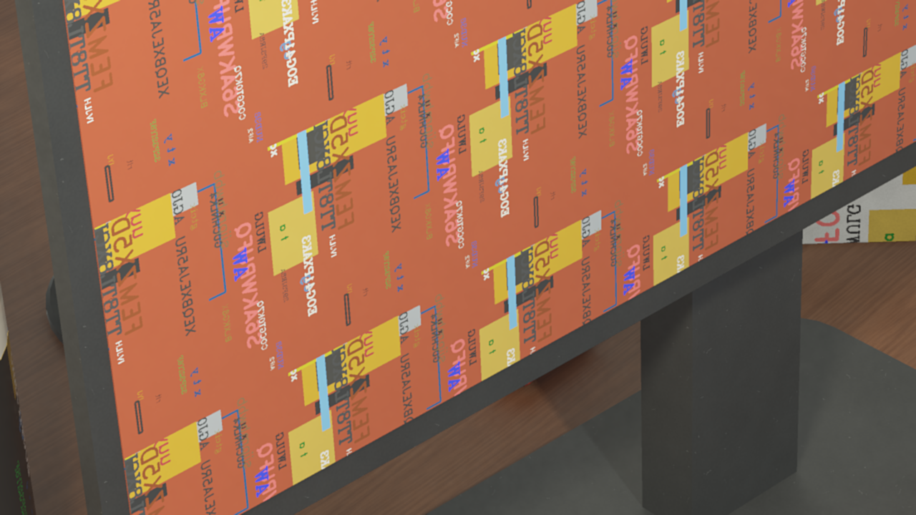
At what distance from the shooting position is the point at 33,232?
48.66 inches

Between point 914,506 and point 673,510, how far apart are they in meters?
0.088

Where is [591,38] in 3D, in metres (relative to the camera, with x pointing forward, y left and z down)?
(0.865, -0.040, -0.066)

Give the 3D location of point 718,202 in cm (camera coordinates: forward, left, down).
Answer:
(94.0, -8.5, -1.8)

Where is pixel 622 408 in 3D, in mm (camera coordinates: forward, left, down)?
(1090, -63, 58)

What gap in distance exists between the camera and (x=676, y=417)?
3.284 feet

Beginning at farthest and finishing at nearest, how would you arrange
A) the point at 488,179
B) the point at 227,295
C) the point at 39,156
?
the point at 488,179
the point at 227,295
the point at 39,156

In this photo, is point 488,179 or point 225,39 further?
point 488,179

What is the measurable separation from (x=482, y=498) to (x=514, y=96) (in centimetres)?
23.8

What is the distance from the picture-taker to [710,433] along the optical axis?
1.005 metres

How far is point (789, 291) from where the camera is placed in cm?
100.5

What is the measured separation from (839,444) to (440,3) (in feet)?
1.059

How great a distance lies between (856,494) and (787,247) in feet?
0.344

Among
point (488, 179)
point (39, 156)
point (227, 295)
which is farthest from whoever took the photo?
point (488, 179)

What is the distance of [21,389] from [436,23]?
0.379 metres

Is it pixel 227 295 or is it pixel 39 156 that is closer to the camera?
pixel 39 156

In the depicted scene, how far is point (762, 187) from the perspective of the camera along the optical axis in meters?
0.953

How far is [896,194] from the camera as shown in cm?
118.7

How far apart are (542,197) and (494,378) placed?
0.061 meters

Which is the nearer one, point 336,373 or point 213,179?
point 213,179

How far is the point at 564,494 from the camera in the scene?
1.046 m

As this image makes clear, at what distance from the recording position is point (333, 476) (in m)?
0.862

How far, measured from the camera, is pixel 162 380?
2.614 feet
